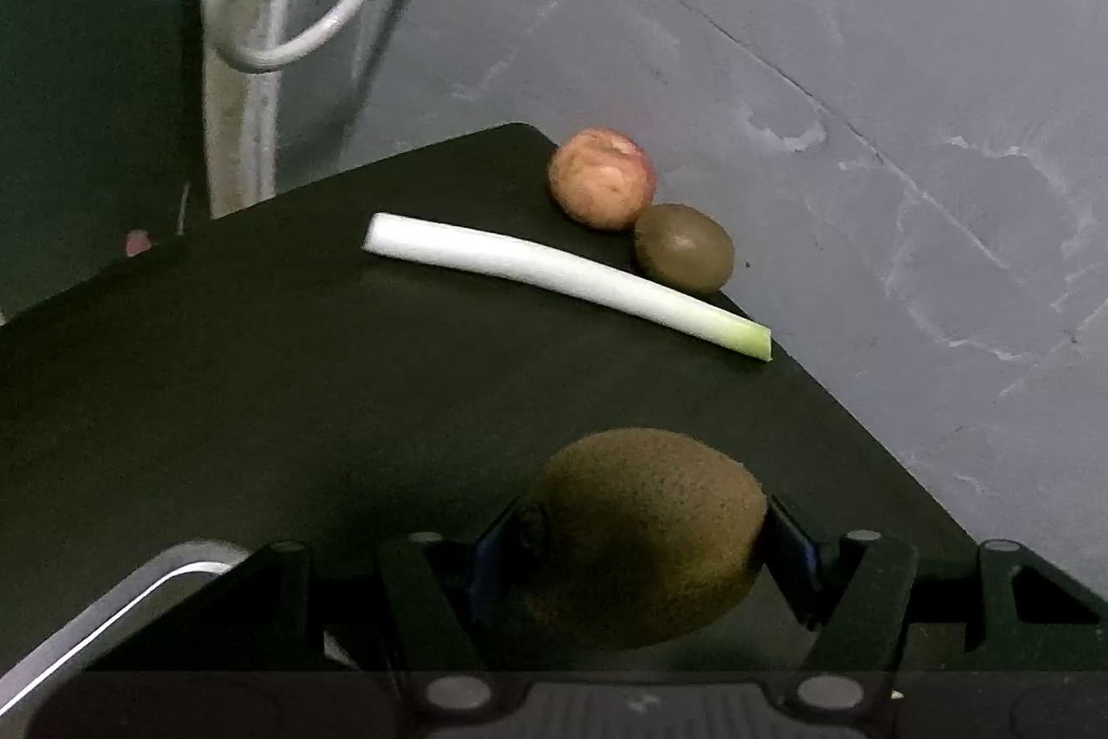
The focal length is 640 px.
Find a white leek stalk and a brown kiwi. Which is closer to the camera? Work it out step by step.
White leek stalk: at (403, 238), depth ≈ 29.7 cm
Brown kiwi: at (683, 250), depth ≈ 36.1 cm
Depths: 29.7 < 36.1
Closer: white leek stalk
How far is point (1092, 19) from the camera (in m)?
0.218
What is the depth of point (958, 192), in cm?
30.3
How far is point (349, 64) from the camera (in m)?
0.547
